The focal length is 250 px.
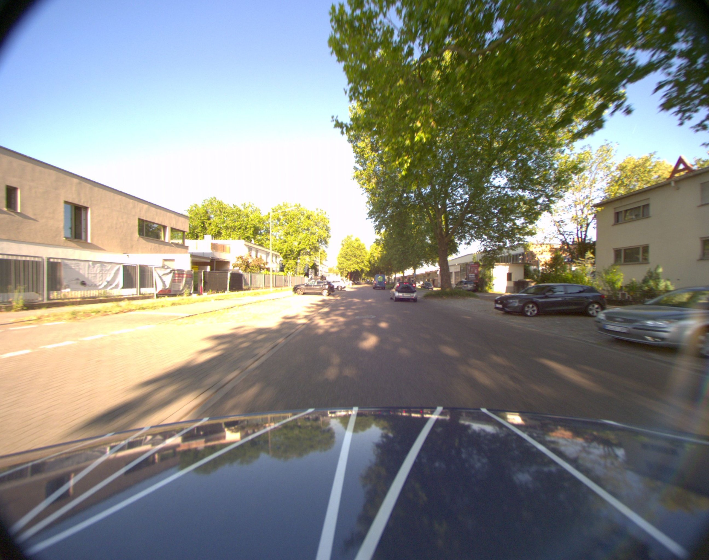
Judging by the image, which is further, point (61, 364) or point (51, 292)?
point (51, 292)

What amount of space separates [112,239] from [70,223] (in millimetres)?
2216

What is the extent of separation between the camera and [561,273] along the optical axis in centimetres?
1835

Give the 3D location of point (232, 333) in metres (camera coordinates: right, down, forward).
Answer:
(-3.79, 1.56, 7.65)

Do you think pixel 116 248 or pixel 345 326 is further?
pixel 116 248

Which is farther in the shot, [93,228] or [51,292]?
[93,228]

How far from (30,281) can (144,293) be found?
5333mm

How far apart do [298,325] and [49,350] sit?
603 centimetres

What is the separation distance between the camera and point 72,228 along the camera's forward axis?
15546 mm

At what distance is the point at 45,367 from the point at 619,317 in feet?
38.6

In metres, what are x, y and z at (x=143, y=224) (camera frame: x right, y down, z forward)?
(-20.03, -5.45, 23.46)

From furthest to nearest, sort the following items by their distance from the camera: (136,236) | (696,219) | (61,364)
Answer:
(136,236)
(696,219)
(61,364)

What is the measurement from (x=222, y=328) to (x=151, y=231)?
78.2 feet

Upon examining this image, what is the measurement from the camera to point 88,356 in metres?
5.15

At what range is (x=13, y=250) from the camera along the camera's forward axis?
12.7 m

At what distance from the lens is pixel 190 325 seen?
27.9 ft

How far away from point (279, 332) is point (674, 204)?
82.1ft

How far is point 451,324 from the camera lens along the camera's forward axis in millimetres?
8837

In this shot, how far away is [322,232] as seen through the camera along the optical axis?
55129 mm

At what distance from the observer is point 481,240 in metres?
25.9

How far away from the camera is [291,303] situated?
17.4 m

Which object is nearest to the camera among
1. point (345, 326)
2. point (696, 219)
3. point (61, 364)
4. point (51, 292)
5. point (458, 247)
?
point (61, 364)

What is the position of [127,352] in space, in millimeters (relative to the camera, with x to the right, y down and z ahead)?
(-5011, 1538, 5465)
